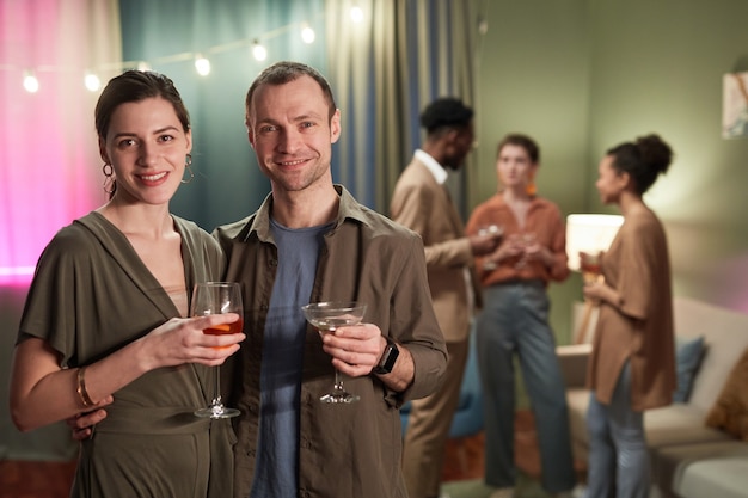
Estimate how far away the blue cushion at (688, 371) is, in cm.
357.6
